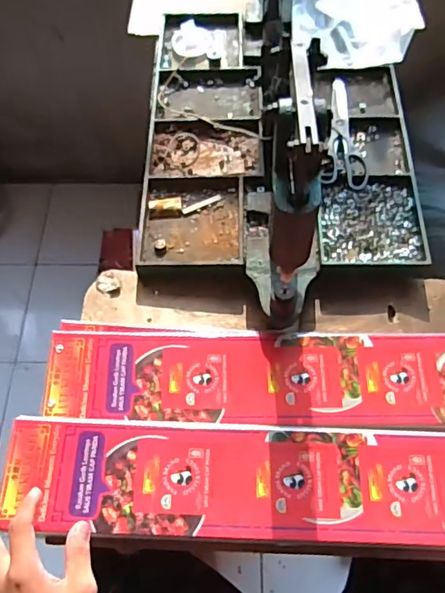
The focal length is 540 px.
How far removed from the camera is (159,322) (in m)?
0.653

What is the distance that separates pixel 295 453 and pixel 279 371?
0.355 ft

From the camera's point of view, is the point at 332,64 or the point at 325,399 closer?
the point at 325,399

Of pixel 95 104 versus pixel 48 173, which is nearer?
pixel 95 104

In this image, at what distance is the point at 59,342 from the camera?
62.4 cm

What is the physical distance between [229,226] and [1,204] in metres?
1.250

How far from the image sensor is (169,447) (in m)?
0.533

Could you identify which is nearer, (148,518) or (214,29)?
(148,518)

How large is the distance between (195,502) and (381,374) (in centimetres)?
25.7

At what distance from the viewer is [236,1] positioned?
41.13 inches

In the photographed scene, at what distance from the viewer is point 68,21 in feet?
4.478

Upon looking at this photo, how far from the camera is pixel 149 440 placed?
537 millimetres

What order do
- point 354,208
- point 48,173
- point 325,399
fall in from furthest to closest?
point 48,173 → point 354,208 → point 325,399

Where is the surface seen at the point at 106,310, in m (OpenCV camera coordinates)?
(-0.142, 0.021, 0.660)

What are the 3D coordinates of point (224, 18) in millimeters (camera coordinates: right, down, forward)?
(3, -457, 960)

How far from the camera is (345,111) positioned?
31.83 inches

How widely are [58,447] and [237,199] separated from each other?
0.391m

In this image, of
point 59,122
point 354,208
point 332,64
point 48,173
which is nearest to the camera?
point 354,208

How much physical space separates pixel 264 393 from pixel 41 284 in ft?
4.007

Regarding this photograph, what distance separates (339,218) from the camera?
712 millimetres

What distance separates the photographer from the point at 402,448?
536mm

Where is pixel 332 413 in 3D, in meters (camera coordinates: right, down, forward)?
(0.121, 0.132, 0.585)

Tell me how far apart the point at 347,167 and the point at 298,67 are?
0.813 feet
